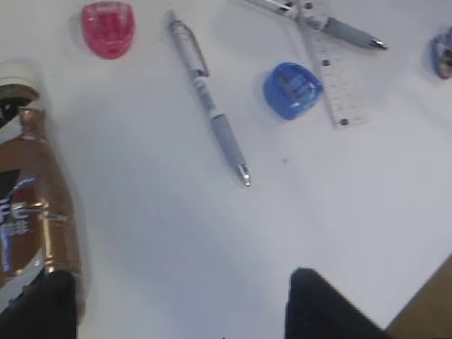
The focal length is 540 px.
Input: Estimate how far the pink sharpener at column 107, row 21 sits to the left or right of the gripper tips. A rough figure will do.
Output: 51 mm left
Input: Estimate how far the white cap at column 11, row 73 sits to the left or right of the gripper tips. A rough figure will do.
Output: 103 mm left
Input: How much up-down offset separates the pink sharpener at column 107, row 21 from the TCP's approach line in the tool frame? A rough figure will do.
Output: 30 mm up
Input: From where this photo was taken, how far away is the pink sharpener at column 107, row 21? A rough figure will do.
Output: Around 388 mm
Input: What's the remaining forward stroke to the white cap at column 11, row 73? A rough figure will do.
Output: Around 233 mm
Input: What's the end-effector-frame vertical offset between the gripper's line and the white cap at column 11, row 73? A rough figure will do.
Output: 6 mm up
